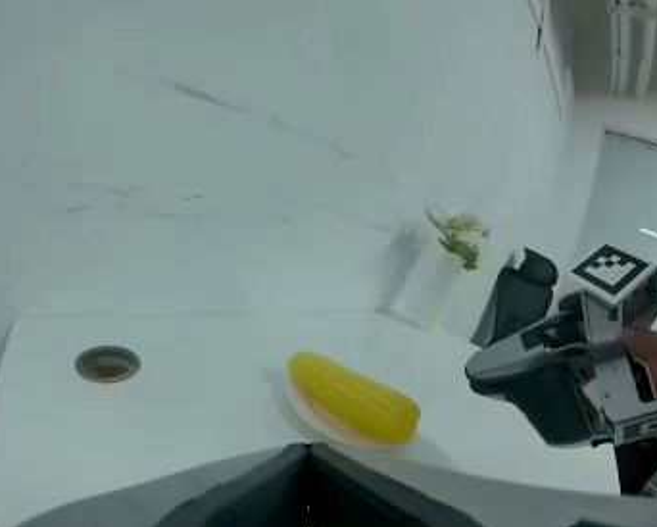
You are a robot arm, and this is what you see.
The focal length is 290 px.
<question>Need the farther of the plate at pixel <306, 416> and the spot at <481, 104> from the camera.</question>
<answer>The spot at <481, 104>.</answer>
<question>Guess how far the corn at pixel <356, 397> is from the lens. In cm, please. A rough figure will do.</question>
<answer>27 cm.</answer>
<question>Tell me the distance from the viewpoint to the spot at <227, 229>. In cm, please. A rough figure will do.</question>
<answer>43 cm.</answer>
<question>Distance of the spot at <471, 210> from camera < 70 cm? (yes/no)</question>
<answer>No.</answer>
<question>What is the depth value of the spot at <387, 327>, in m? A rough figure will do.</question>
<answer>0.67 m.</answer>
